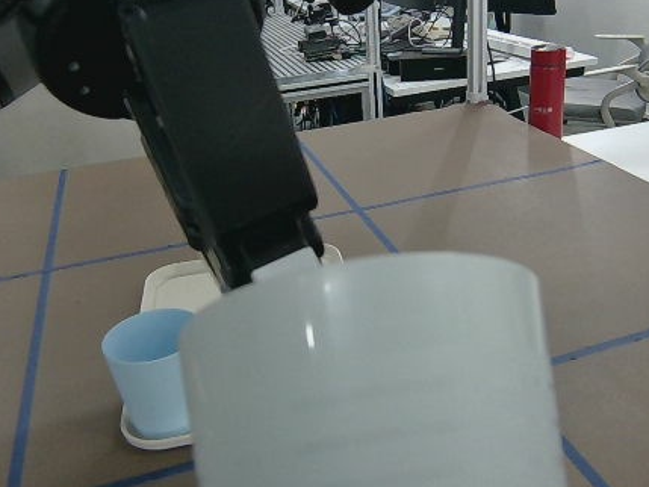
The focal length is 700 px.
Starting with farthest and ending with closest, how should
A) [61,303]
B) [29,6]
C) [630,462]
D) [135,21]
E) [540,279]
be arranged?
[61,303]
[540,279]
[630,462]
[29,6]
[135,21]

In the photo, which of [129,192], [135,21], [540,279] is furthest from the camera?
[129,192]

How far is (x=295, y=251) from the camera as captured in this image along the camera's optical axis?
0.220 m

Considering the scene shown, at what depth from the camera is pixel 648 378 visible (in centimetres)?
58.5

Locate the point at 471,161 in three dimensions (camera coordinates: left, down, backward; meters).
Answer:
(-0.234, -0.132, -1.099)

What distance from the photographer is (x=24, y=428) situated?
617mm

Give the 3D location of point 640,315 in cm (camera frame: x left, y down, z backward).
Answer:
(-31.0, 7.1, -67.0)

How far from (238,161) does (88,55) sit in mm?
84

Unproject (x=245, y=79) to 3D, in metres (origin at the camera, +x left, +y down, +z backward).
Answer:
(0.022, -0.046, -0.194)

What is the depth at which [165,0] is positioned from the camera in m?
0.192

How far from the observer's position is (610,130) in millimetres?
1479

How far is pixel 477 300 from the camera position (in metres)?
0.156

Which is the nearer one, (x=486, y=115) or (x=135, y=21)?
(x=135, y=21)

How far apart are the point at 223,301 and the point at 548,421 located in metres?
0.082

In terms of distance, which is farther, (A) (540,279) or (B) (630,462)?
(A) (540,279)

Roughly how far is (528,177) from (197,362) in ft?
3.005

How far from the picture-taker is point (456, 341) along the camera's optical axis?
0.152 metres

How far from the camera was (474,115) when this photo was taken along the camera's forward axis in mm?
1319

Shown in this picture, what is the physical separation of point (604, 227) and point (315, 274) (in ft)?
2.537

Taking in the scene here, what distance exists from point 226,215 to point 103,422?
0.472 m

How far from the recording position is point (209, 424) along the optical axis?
166 mm

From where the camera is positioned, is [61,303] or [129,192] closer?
[61,303]

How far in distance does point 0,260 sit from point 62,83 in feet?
2.458
